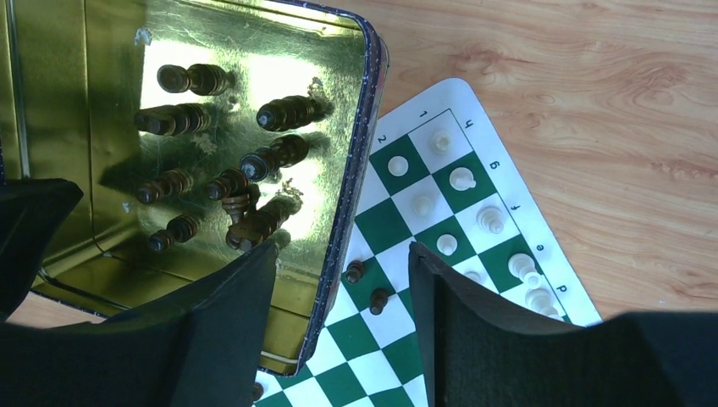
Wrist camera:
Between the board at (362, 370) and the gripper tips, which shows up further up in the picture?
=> The gripper tips
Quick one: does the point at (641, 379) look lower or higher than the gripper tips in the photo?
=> Lower
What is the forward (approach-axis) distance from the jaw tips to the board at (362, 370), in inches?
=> 0.6 in
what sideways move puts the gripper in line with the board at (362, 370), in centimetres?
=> Right: 1.2 cm
